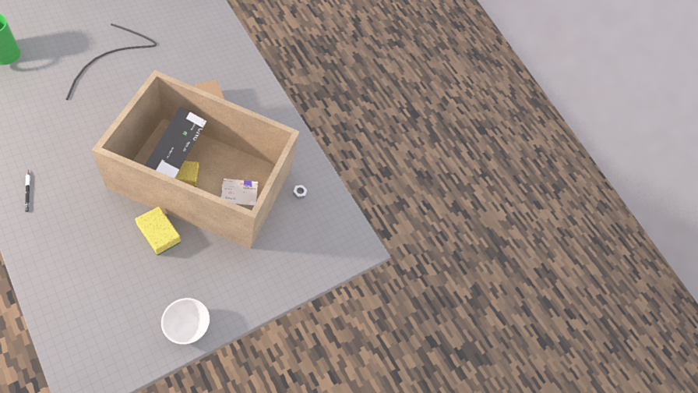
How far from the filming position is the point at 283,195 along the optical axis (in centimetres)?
134.7

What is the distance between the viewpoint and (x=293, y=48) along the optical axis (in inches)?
111.33

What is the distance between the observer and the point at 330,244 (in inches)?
51.54

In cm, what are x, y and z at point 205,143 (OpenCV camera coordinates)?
(-38.3, -14.2, 136.8)

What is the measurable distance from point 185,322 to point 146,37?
0.852 meters

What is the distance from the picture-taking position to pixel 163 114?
136.0 centimetres

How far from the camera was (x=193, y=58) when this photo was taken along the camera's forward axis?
1.498 m

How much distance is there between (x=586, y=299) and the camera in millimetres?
2467

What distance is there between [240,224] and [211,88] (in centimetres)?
44.9

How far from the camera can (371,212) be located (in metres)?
2.437

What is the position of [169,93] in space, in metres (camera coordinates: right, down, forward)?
(-0.447, -0.255, 1.277)

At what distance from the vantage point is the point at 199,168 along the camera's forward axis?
1.329 m

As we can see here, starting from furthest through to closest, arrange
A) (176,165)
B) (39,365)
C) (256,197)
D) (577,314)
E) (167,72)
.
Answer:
(577,314)
(39,365)
(167,72)
(256,197)
(176,165)

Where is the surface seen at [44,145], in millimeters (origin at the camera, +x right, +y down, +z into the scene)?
(-754, -126, 1269)

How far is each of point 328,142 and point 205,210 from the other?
4.803 ft

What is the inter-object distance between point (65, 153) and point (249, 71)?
1.789ft

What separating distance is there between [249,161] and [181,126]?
0.205 m

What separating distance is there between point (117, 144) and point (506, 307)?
5.996 ft

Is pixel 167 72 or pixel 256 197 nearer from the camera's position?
pixel 256 197

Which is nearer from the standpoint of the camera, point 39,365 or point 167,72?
point 167,72

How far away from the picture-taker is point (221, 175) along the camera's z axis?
52.44 inches

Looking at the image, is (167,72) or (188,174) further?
(167,72)

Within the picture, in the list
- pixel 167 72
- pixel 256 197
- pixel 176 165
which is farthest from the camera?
pixel 167 72
